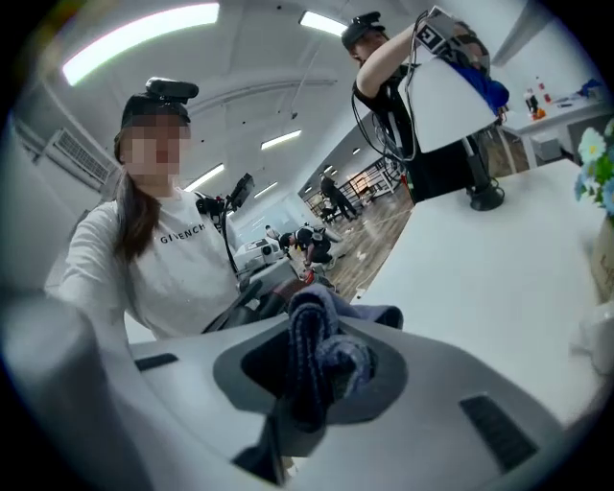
In this image, the depth of the spot at pixel (439, 279) is roughly 22 centimetres.
From the camera's viewpoint, the closer of the spot at pixel (322, 294) and the spot at pixel (385, 240) is the spot at pixel (322, 294).
Comparing the spot at pixel (383, 213) with the spot at pixel (435, 301), the nearer to the camera is the spot at pixel (435, 301).
From where the picture was taken, the spot at pixel (391, 216) is about 253 centimetres away.
Judging by eye, the spot at pixel (379, 219) is 283 centimetres from the camera.
